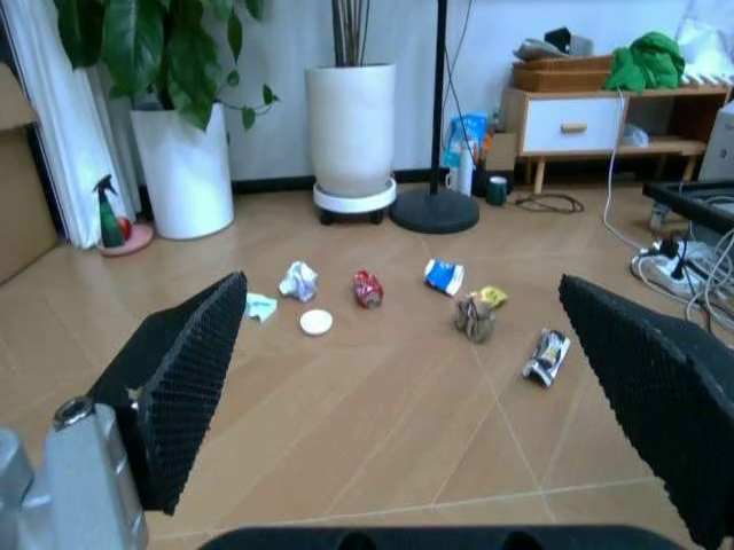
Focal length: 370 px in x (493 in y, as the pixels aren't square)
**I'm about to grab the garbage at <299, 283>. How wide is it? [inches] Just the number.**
4.4

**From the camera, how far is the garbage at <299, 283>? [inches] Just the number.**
46.0

